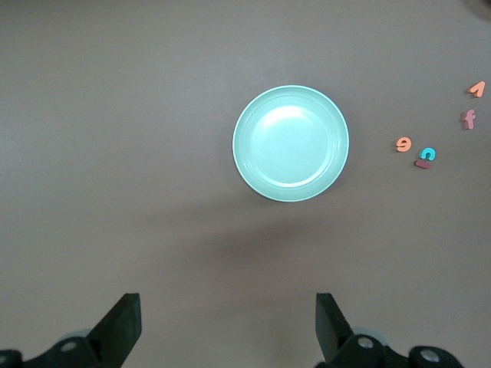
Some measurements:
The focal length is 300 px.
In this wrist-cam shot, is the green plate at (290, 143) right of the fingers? yes
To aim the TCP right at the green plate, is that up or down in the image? up
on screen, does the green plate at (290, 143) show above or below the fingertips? above
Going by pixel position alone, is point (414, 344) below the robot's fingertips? yes
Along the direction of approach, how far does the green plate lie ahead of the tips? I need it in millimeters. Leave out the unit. 372
